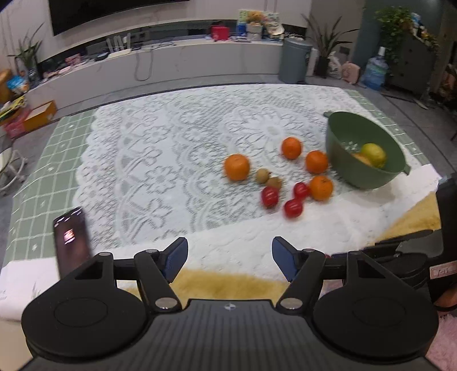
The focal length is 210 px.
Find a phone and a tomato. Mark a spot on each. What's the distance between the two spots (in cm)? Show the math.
Phone: at (70, 231), depth ≈ 28.0 cm
Tomato: at (270, 193), depth ≈ 32.9 cm
Gap in the image plane ≈ 33.6 cm
Depth gap = 32.9 − 28.0 = 4.9 cm
Straight-line distance = √(gap in the image plane² + depth gap²) = √(33.6² + 4.9²) = 34.0 cm
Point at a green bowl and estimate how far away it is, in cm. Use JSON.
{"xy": [345, 128], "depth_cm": 43.8}
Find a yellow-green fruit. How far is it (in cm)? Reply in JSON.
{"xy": [372, 151], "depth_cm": 37.4}
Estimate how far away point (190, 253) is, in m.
0.288
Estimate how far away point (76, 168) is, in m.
0.378
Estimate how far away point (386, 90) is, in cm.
204.1
